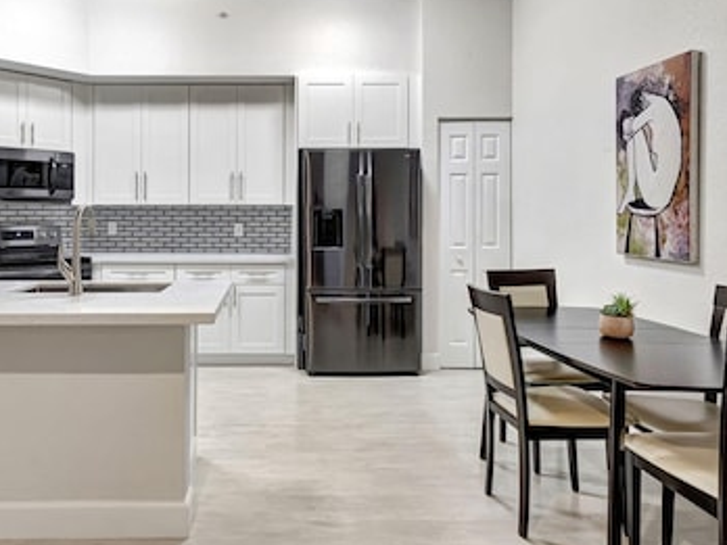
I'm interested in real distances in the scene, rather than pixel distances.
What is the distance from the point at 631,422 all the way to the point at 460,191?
116 inches

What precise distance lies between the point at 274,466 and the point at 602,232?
216cm

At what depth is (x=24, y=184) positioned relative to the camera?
473 centimetres

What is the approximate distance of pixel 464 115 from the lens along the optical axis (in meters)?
5.32

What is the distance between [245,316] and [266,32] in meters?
2.19

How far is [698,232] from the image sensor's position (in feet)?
10.5

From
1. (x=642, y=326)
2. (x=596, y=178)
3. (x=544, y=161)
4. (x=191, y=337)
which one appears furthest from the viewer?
(x=544, y=161)

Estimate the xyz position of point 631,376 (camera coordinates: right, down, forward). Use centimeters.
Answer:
(76, 30, 218)

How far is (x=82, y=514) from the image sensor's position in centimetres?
247

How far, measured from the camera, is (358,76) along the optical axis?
5.36 meters

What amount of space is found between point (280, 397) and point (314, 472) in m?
1.35

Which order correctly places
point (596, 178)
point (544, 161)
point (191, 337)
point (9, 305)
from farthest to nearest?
point (544, 161) > point (596, 178) > point (191, 337) > point (9, 305)

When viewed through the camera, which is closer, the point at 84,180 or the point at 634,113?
the point at 634,113

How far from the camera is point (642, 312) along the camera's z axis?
3.68 m

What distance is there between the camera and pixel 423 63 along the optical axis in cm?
529

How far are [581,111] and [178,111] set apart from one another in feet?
9.80

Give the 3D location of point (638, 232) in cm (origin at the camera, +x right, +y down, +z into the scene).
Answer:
(131, -20, 363)

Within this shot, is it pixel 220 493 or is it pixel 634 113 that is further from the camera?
pixel 634 113

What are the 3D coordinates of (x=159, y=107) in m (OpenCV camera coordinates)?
(-1.63, -1.32, 5.41)

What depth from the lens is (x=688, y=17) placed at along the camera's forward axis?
127 inches

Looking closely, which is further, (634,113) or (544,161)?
(544,161)

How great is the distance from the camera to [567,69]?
14.6ft

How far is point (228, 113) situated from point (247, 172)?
0.49m
